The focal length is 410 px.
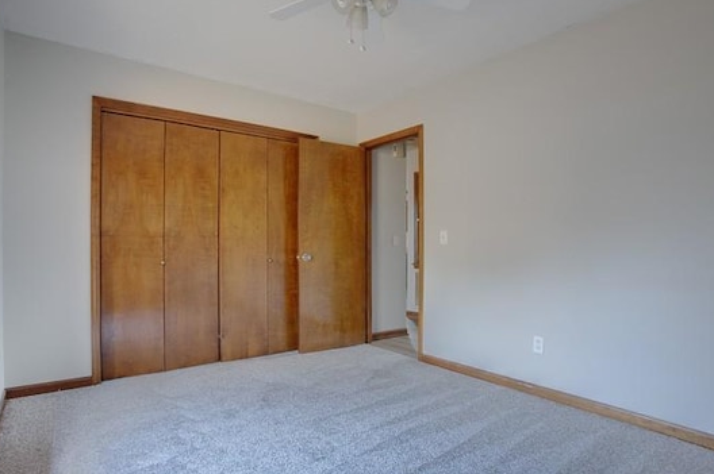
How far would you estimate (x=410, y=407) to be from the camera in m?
2.62

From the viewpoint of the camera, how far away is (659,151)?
235cm

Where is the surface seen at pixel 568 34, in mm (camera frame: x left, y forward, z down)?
(-1392, 2739, -1338)

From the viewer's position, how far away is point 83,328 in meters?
2.99

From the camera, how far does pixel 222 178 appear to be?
363 cm

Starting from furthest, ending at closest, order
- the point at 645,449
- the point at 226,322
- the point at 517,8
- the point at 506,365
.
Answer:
1. the point at 226,322
2. the point at 506,365
3. the point at 517,8
4. the point at 645,449

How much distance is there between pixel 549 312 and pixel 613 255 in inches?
21.9

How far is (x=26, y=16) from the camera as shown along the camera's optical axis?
2577mm

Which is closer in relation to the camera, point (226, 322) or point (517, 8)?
point (517, 8)

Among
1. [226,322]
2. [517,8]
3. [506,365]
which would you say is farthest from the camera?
[226,322]

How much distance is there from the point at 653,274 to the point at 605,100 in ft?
3.54

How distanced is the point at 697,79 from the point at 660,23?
1.30 ft

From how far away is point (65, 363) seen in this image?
115 inches

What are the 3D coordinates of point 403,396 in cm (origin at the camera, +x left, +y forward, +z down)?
(-31, 282, 108)

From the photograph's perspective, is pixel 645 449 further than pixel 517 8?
No

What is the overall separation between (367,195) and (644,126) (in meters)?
2.57

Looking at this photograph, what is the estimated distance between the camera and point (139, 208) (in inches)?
128

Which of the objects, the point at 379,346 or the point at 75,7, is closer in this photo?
the point at 75,7

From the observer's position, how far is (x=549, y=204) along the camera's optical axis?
9.35 ft

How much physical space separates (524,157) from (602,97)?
0.60m

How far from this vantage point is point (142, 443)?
2117mm

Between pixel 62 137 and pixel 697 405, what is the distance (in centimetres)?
427

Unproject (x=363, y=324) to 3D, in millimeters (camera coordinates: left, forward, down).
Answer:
(-60, 4380, 925)
